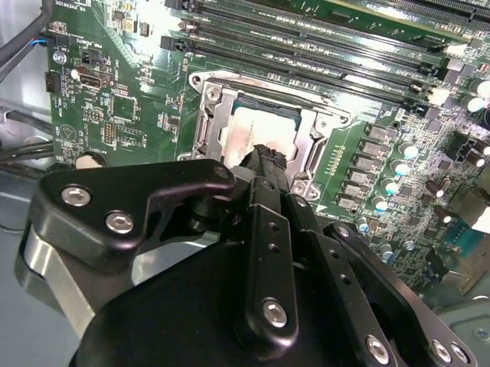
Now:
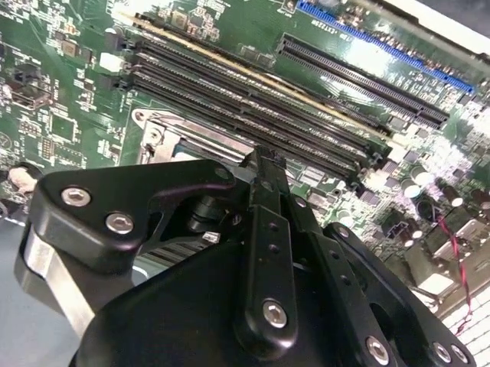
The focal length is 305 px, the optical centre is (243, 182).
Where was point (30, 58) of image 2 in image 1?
[92, 43]
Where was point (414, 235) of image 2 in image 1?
[485, 152]
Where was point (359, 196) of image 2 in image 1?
[423, 115]
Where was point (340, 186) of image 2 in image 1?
[398, 116]
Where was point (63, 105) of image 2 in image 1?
[124, 85]
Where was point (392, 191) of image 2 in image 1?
[452, 112]
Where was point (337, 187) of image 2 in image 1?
[395, 119]
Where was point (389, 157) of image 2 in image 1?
[448, 67]
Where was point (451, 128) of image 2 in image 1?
out of view
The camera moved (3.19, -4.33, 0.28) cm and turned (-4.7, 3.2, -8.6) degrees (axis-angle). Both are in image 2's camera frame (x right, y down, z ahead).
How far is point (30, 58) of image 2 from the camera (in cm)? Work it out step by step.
Match in image 1: (92, 43)
Lens distortion: small
With the camera's turn undone = (92, 43) rotated by (4.7, -3.2, 8.6) degrees = (89, -17)
Disparity in y = -17 - 58 = -75 px
Pixels from centre = -17 - 182 = -199 px
Depth = (focal length · move down - pixels from centre · move ahead) / disparity = (305 · (-4.33) - (-199) · 0.28) / (-75) = (-1320.65 - (-55.72)) / (-75) = -1264.93 / (-75) = 16.9 cm
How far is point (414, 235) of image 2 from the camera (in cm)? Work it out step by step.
Match in image 1: (485, 152)
Lens distortion: small
With the camera's turn undone = (485, 152) rotated by (4.7, -3.2, 8.6) degrees = (463, 163)
Disparity in y = 163 - 235 = -72 px
Pixels from centre = 163 - 182 = -19 px
Depth = (focal length · move down - pixels from centre · move ahead) / disparity = (305 · (-4.33) - (-19) · 0.28) / (-72) = (-1320.65 - (-5.32)) / (-72) = -1315.33 / (-72) = 18.3 cm
